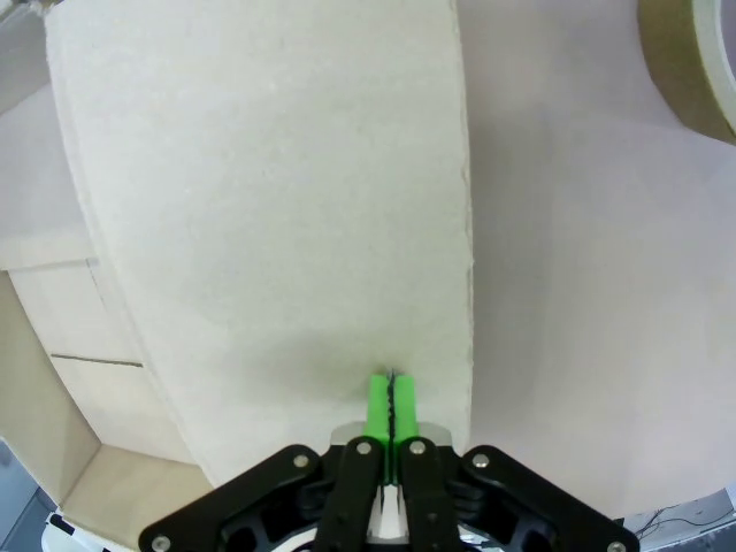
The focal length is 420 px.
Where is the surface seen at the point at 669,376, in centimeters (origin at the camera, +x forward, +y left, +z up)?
(21.4, -20.2, -5.7)

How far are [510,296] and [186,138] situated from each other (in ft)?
0.566

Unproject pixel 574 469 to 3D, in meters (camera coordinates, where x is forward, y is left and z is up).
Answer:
(0.267, -0.163, -0.137)

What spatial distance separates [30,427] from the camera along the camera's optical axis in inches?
11.57

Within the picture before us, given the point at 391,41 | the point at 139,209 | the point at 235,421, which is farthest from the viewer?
the point at 235,421

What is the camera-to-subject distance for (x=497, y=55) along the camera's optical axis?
158 mm

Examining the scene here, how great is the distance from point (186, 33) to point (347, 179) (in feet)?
0.209

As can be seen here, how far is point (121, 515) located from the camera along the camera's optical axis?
30.7 cm

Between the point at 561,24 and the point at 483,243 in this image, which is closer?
the point at 561,24

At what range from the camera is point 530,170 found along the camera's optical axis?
0.591ft

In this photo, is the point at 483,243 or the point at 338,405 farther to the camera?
the point at 483,243

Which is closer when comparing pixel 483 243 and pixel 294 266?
pixel 294 266

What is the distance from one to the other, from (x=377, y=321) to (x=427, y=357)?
22 mm

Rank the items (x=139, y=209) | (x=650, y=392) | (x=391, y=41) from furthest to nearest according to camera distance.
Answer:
(x=650, y=392)
(x=139, y=209)
(x=391, y=41)

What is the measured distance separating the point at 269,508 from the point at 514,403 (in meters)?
0.198

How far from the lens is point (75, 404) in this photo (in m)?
0.361

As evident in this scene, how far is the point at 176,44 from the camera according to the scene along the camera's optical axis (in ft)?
0.319

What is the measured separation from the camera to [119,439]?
14.62 inches

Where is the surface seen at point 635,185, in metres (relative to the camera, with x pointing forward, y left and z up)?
(0.170, -0.136, 0.050)

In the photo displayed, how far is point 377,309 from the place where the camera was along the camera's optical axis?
0.433ft

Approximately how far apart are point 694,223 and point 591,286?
2.77 inches

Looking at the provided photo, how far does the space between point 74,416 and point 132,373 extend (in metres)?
0.135

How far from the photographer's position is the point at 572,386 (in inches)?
9.16
